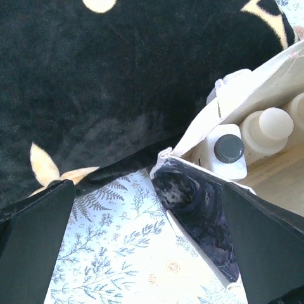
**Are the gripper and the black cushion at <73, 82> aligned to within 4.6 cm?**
no

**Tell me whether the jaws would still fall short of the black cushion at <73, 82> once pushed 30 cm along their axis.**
no

